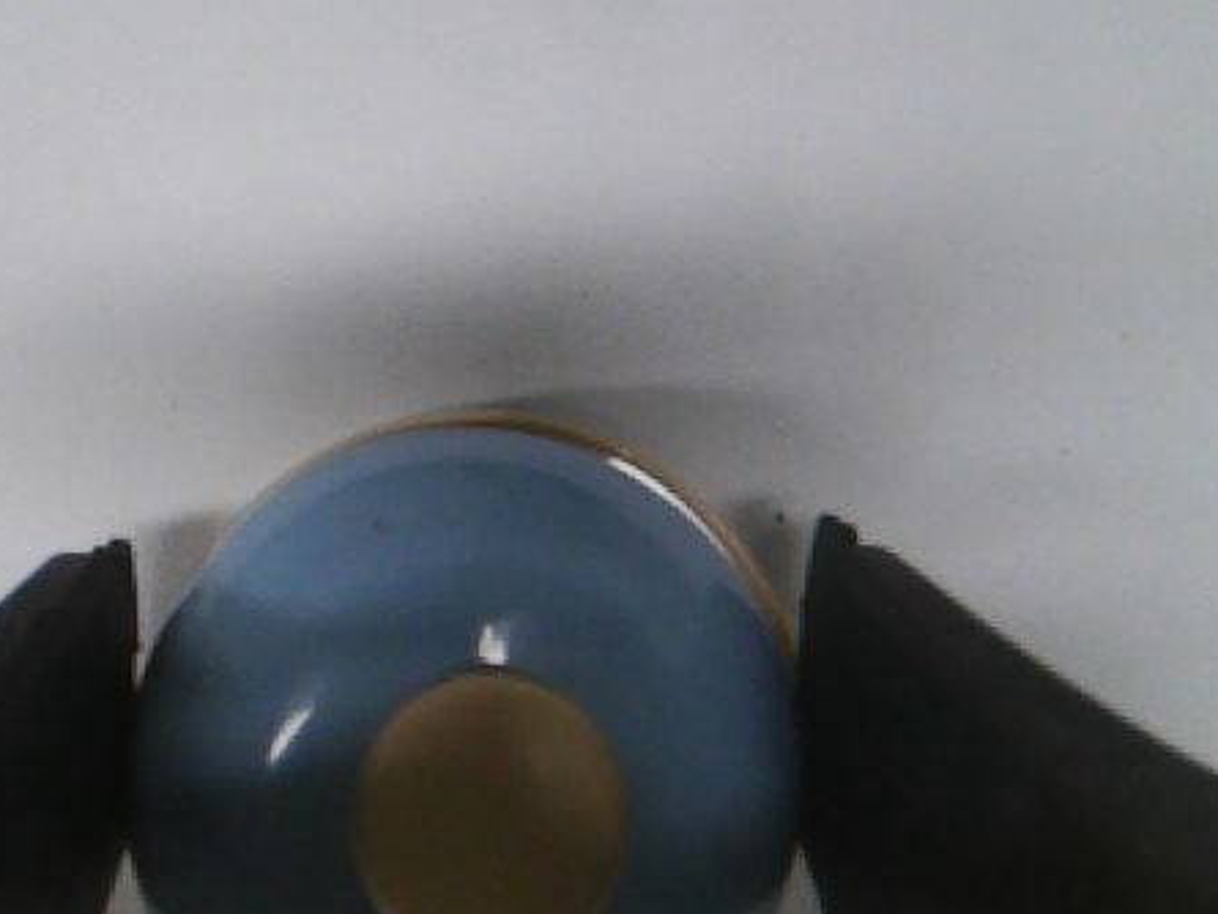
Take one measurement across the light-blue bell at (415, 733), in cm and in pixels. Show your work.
Actual size ≈ 4.9 cm
Opposite edges: (140, 733), (795, 733)
Size in pixels = 795 - 140 = 655 px
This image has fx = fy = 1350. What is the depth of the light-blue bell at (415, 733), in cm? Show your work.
Depth = focal length · actual size / size in pixels = 1350 · 4.9 / 655 = 10.1 cm
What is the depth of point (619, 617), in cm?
9.8
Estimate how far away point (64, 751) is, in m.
0.10
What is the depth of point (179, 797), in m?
0.10
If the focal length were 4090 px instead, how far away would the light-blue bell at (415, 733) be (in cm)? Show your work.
Depth = focal length · actual size / size in pixels = 4090 · 4.9 / 655 = 30.6 cm
